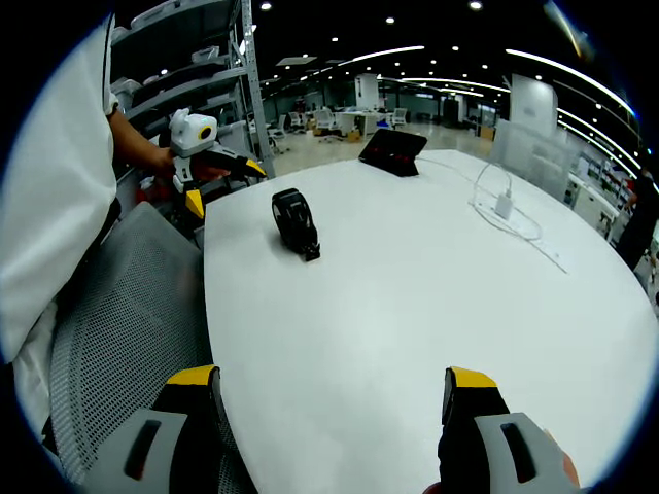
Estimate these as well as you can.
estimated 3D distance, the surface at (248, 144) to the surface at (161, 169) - 1061 mm.
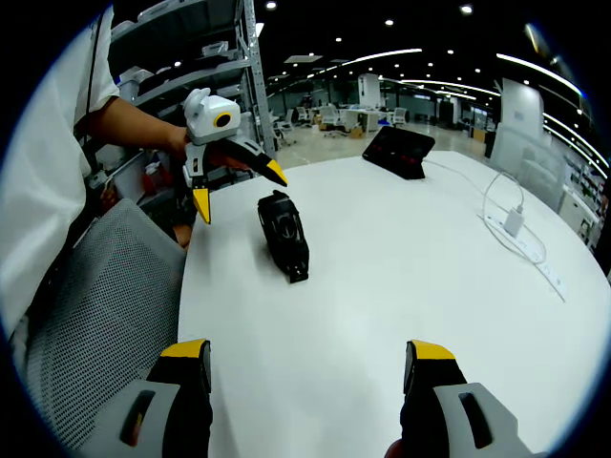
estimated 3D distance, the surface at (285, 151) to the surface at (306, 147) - 377 mm.
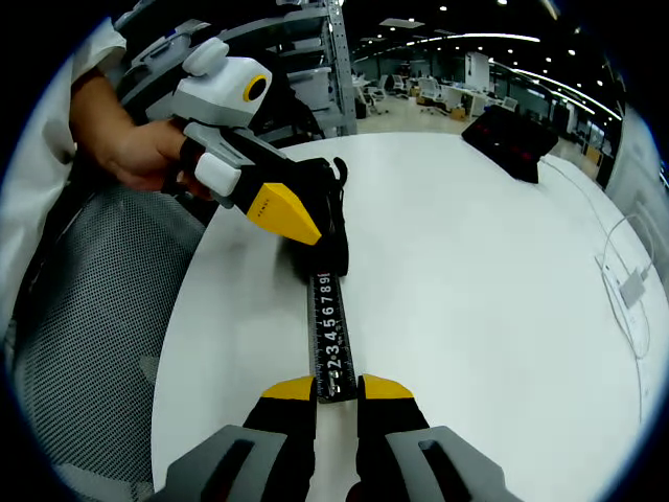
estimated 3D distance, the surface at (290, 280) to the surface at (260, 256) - 49 mm.
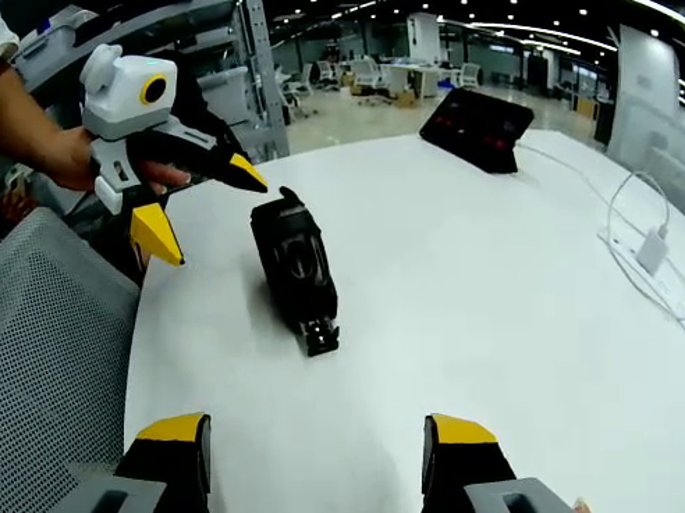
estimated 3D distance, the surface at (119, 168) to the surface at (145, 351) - 158 mm.
